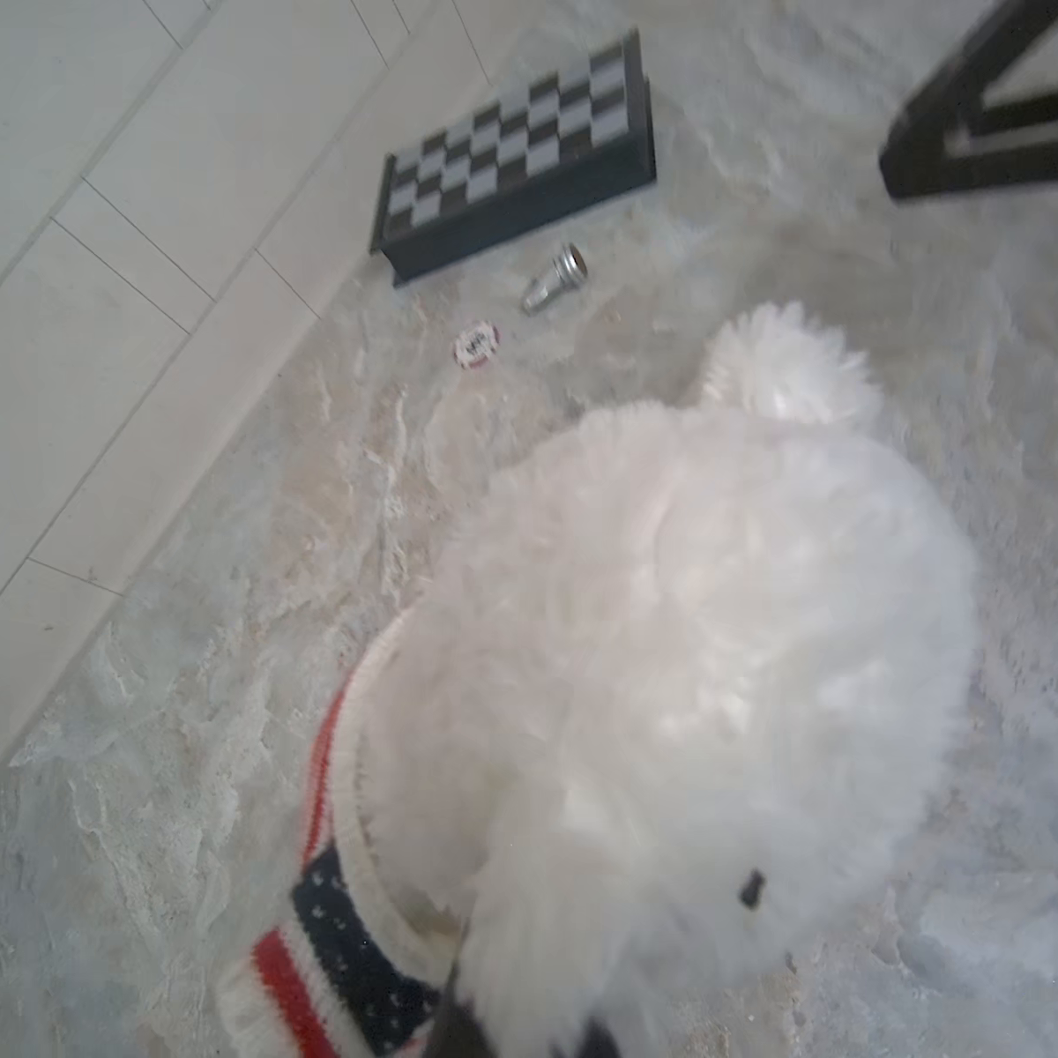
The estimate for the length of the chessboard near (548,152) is 24.9 centimeters.
